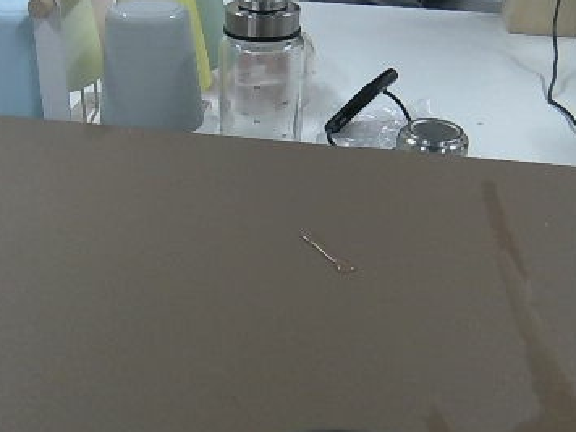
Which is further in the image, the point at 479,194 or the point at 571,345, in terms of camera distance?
the point at 479,194

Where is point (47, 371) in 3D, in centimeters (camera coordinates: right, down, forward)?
(-9.4, 6.1, 28.8)

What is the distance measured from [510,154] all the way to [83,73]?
38.8 centimetres

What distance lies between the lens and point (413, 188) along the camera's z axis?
42.6cm

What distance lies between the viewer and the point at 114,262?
352mm

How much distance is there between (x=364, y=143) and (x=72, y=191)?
1.138 feet

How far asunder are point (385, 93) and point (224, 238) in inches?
16.28

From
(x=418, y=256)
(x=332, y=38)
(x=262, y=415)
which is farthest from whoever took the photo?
(x=332, y=38)

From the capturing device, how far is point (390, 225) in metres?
0.391

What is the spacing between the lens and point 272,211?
399mm

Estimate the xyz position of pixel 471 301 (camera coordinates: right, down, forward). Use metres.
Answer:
(0.082, 0.038, 0.340)

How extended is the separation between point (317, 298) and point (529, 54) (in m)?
0.710

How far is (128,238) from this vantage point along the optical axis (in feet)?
1.214

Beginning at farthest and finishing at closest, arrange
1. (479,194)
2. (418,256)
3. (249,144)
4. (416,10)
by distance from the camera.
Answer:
(416,10) > (249,144) > (479,194) > (418,256)

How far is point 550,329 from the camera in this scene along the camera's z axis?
0.326 meters

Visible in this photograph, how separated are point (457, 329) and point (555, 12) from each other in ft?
2.339

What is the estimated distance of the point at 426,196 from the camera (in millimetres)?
419

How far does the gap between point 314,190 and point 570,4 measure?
0.707 metres

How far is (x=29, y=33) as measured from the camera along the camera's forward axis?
0.502 meters

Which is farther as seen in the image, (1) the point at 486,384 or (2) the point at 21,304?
(2) the point at 21,304

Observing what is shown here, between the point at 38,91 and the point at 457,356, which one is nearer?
the point at 457,356

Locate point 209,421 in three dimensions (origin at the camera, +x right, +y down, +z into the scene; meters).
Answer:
(-0.029, 0.075, 0.271)

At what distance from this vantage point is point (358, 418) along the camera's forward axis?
0.276 meters
